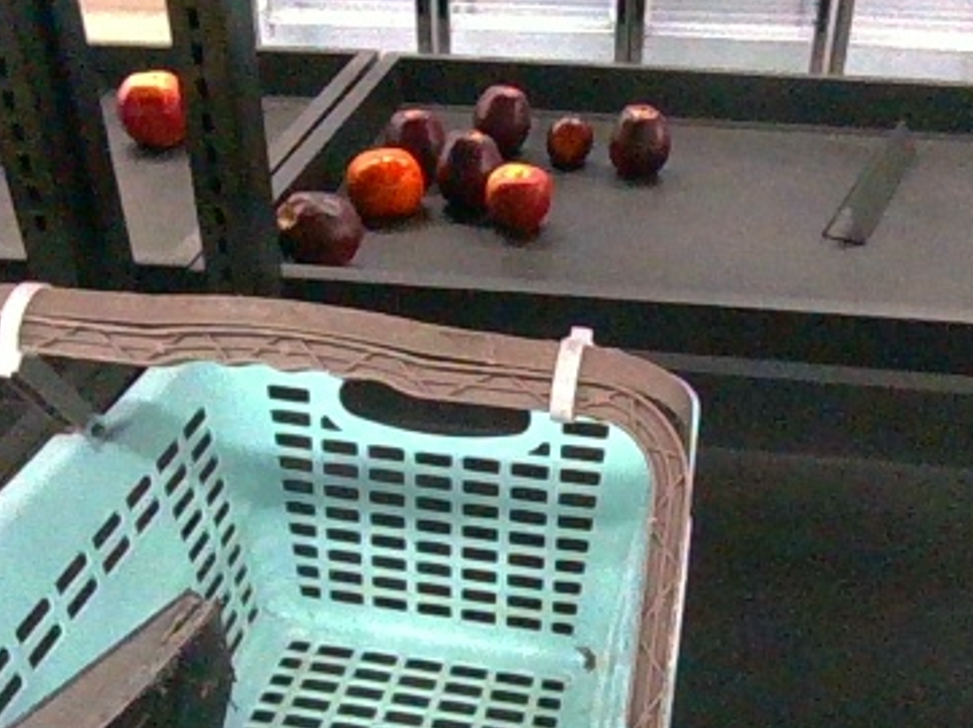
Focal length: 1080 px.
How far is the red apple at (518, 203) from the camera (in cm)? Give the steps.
True size ≈ 7.3 cm
Opposite edges: (518, 165), (518, 233)
Size in the image = 233 - 165 = 68 px
Depth = focal length · true size / size in the image = 1080 · 7.3 / 68 = 115.9 cm
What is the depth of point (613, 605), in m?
0.616
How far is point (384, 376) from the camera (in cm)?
34.7
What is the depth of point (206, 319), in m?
0.364
